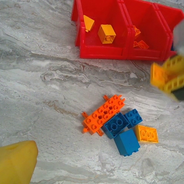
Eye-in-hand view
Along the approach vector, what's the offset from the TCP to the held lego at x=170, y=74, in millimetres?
197mm from the fingertips.
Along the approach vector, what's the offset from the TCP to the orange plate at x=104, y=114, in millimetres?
187mm from the fingertips.
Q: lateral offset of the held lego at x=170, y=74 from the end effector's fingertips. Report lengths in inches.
Looks like 4in to the right.
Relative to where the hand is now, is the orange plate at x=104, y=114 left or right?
Hmm, left.
